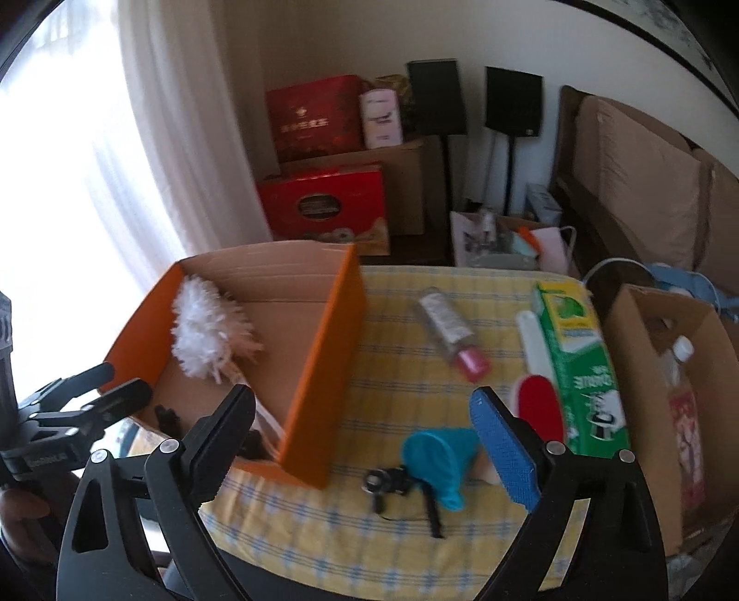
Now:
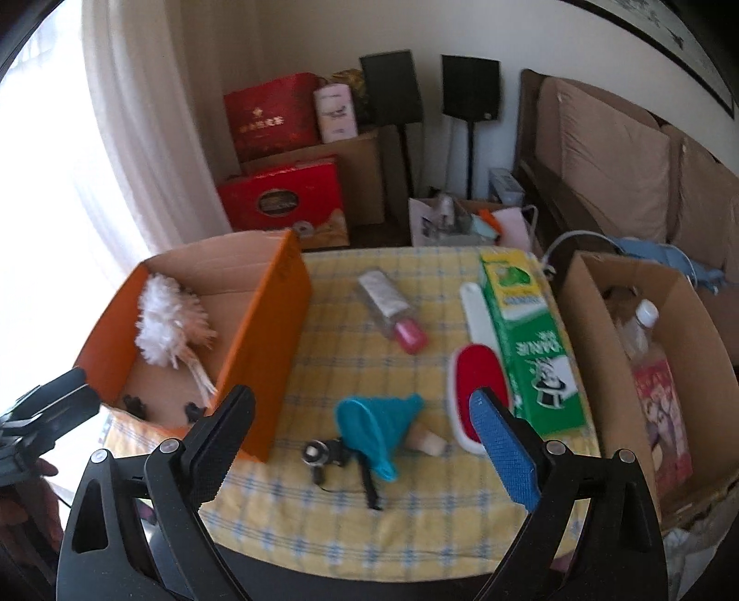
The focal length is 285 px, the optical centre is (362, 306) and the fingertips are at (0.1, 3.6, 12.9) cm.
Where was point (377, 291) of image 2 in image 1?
[439, 314]
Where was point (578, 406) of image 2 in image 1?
[625, 439]
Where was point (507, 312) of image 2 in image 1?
[565, 344]
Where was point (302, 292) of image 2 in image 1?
[360, 309]
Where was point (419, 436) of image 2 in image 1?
[483, 466]
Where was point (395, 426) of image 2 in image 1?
[463, 457]
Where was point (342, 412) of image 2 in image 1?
[411, 442]
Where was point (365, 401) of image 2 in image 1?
[437, 433]
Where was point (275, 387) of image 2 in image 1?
[335, 412]
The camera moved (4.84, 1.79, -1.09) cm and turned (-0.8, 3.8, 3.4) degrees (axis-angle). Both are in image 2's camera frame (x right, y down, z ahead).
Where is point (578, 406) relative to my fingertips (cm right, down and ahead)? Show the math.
Same point in image 1: (625, 439)
Lens distortion: too large to triangulate
Estimated depth ≈ 17.6 cm
Right of the camera ≈ 18.2 cm
Down from the camera ≈ 8.4 cm
From the fingertips = (right, down, depth) - fingertips = (18.2, 8.4, 17.6) - (0.1, 3.6, 12.9) = (18.1, 4.8, 4.7) cm
Between the fingers? no
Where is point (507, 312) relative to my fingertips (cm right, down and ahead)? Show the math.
Same point in image 1: (565, 344)
Lens distortion: too large to triangulate
Estimated depth ≈ 25.9 cm
Right of the camera ≈ 14.5 cm
Down from the camera ≈ 0.6 cm
From the fingertips = (right, down, depth) - fingertips = (14.5, 0.6, 25.9) - (0.1, 3.6, 12.9) = (14.4, -3.0, 13.0) cm
Between the fingers? no
